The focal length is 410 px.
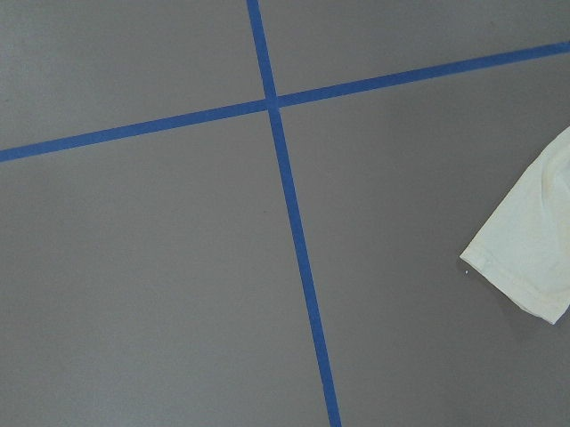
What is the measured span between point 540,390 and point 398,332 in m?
0.14

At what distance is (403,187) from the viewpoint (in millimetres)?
367

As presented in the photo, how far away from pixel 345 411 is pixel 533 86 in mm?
335

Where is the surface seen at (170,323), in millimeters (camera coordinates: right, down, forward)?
(-102, 96, 368)

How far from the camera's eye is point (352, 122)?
36.6 cm

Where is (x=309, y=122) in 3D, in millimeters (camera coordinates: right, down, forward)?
(21, -83, 365)

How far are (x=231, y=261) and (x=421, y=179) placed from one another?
18.4cm

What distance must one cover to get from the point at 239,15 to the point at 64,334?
32.2 centimetres

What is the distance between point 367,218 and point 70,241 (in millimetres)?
263

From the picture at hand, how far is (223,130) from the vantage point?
0.36 metres

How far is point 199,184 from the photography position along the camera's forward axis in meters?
0.36

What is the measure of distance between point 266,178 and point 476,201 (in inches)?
7.36

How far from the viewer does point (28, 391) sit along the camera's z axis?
0.37 m

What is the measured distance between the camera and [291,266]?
1.207 feet

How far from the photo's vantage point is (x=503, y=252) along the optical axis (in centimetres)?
36.3

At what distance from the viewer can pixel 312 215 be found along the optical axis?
1.204ft

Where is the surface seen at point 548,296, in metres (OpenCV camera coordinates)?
(0.228, 0.070, 0.358)

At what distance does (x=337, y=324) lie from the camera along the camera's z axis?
1.213 feet
